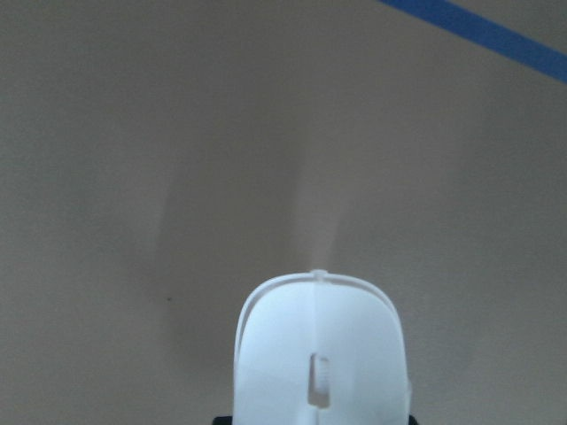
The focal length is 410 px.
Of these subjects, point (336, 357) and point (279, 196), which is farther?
point (279, 196)

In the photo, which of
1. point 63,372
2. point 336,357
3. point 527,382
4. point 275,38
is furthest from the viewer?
point 527,382

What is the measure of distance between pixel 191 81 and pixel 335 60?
6.0 centimetres

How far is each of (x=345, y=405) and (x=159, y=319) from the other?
9.6 cm

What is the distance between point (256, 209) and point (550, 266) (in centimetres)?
14.9

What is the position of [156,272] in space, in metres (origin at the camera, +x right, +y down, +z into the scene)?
(-0.058, 0.026, 0.187)

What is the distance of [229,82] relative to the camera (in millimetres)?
171

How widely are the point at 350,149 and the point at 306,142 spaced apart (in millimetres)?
20

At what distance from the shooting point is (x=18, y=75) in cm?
16.4

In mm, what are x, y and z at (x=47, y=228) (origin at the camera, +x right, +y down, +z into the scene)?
(-103, 6, 179)

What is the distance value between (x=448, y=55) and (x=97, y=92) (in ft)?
0.486

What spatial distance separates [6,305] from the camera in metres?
0.184

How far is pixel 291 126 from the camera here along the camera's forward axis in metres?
0.178

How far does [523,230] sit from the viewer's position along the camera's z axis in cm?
19.9

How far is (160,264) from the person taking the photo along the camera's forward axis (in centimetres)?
18.6

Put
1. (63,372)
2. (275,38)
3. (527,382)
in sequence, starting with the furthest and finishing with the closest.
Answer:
(527,382) → (63,372) → (275,38)

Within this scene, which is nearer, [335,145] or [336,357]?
[336,357]

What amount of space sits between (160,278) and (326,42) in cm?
12.6

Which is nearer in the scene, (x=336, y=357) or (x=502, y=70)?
(x=336, y=357)

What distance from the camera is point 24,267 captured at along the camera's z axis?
18.1 centimetres

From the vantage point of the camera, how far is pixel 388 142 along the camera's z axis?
183 millimetres

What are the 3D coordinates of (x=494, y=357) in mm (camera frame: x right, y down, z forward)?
(109, 74, 212)

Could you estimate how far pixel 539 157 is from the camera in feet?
0.625
